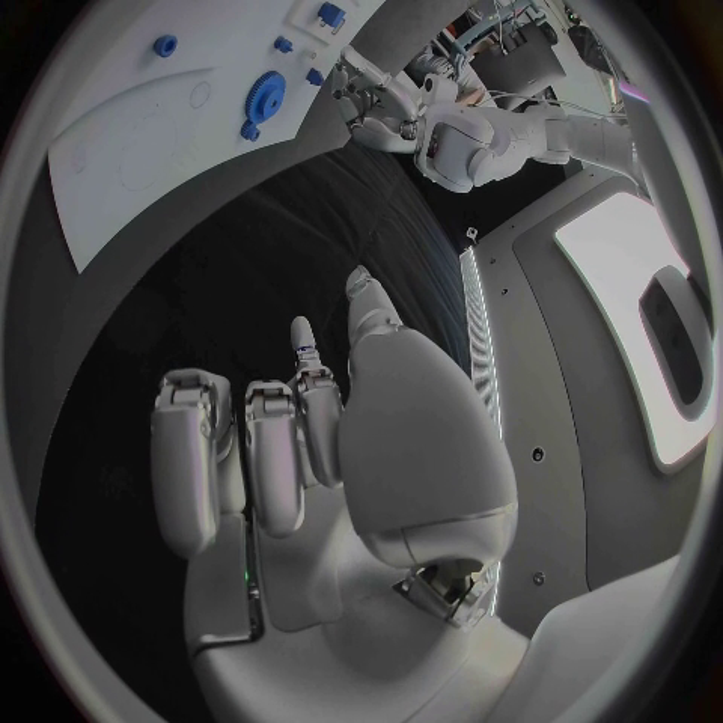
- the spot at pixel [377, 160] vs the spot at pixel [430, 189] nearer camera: spot at pixel [377, 160]
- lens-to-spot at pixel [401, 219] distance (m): 1.56
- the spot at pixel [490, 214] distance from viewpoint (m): 2.24
